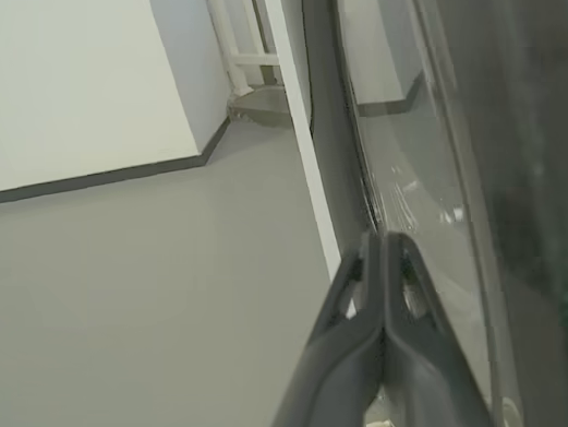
Q1. Which is more close to camera, point column 214, row 343 or point column 106, row 16? Return JSON.
A1. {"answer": "point column 214, row 343"}

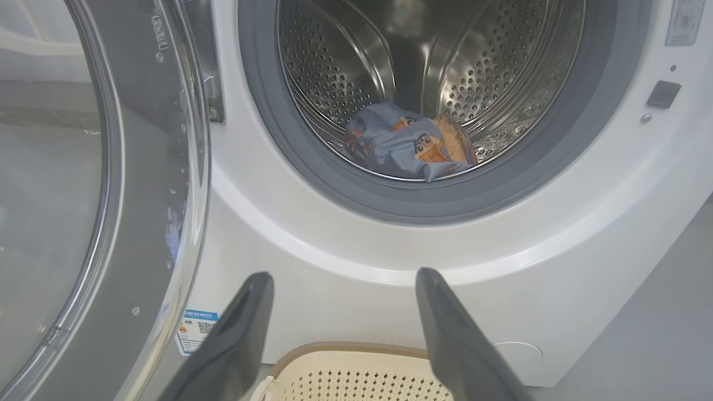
Q2. Which is more close to camera, the perforated steel drum @ column 496, row 68 or point column 407, row 317? Return JSON.
A2. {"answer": "point column 407, row 317"}

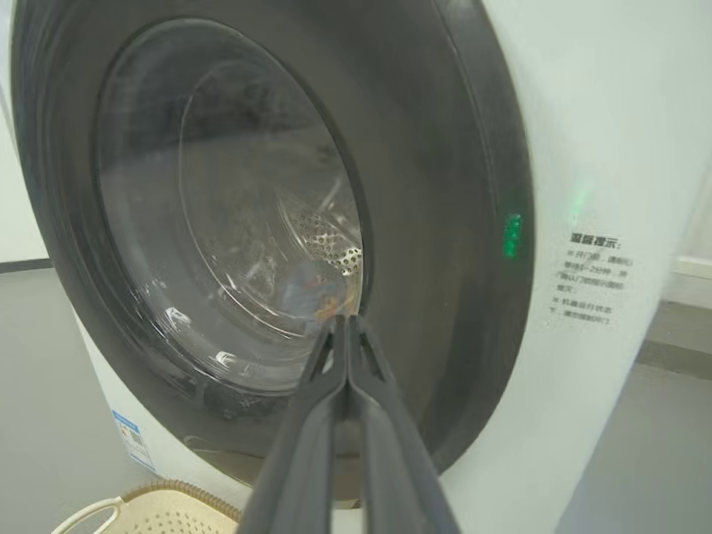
Q3. Which is more close to camera, point column 21, row 278 or the green light @ column 513, row 234? Return JSON.
A3. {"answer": "green light @ column 513, row 234"}

